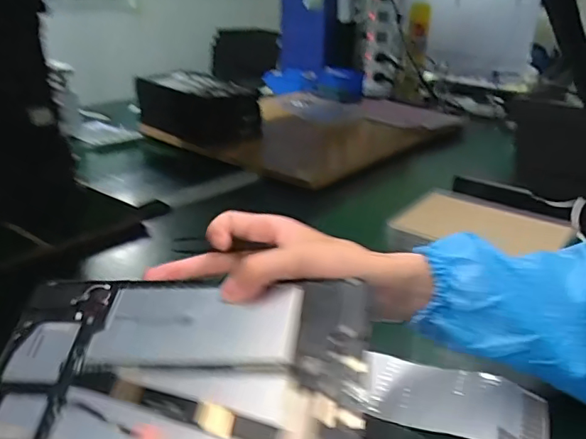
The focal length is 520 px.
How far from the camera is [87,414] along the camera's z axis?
12.33 inches

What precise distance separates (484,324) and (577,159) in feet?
1.50

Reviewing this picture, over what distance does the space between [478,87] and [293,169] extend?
0.93m

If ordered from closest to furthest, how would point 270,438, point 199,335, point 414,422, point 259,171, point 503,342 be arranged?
point 270,438
point 199,335
point 503,342
point 414,422
point 259,171

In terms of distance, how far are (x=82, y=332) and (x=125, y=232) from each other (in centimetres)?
41.2

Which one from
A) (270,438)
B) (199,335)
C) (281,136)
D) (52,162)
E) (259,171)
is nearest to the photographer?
(270,438)

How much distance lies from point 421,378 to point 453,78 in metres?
1.41

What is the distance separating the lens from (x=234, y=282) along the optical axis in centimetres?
34.1

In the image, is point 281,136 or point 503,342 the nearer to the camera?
point 503,342

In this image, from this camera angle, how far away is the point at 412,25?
155.4 cm

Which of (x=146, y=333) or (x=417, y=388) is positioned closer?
(x=146, y=333)

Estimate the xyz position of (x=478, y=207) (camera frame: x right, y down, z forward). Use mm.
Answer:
(275, -17, 747)

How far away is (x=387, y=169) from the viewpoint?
104.0 centimetres

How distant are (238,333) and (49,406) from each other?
12.1cm

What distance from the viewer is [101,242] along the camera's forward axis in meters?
0.71

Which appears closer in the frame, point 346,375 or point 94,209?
point 346,375

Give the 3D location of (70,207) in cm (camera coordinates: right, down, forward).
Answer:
(-33.6, -1.7, 82.0)

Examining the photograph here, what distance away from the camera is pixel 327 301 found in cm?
32.5

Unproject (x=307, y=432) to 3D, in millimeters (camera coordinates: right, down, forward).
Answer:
(8, 115, 274)

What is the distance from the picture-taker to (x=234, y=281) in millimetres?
341

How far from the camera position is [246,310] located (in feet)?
1.10

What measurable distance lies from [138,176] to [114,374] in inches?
26.92

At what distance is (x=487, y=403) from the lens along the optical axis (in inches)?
17.23
